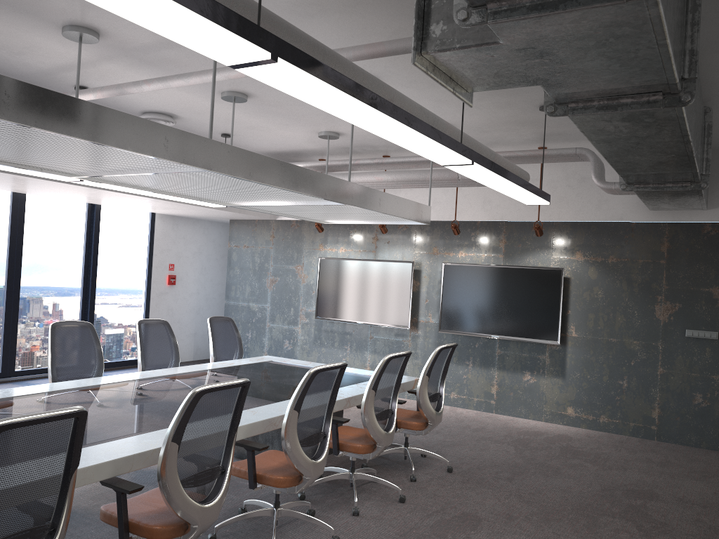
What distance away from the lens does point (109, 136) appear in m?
3.17

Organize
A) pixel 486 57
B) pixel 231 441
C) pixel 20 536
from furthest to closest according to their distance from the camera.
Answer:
pixel 231 441
pixel 486 57
pixel 20 536

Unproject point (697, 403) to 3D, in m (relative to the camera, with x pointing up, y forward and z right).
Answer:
(-1.50, 7.00, 3.80)

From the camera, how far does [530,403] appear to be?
7.95m

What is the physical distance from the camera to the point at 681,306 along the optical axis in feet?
23.4

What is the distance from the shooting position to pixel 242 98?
5.85 meters

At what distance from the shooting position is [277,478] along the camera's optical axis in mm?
3761

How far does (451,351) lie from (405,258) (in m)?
3.41

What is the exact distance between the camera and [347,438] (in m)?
4.79

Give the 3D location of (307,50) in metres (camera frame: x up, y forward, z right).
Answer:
(1.10, 3.13, -0.26)

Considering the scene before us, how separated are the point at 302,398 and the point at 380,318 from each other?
5284mm

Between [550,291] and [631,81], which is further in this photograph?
[550,291]

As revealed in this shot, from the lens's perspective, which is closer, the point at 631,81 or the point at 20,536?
the point at 20,536

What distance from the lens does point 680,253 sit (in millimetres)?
7150

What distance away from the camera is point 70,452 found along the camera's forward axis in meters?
2.42

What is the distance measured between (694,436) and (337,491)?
447 centimetres

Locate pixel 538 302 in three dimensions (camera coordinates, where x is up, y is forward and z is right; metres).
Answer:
(-0.42, 7.82, 2.25)

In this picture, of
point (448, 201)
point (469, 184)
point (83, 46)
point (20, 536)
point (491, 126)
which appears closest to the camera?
point (20, 536)

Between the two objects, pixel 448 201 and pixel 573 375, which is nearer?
pixel 573 375

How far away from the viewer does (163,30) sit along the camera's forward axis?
1.98 metres

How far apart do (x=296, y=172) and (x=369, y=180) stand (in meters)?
2.75

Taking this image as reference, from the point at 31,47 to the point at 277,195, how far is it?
224 cm

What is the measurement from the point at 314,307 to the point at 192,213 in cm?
246
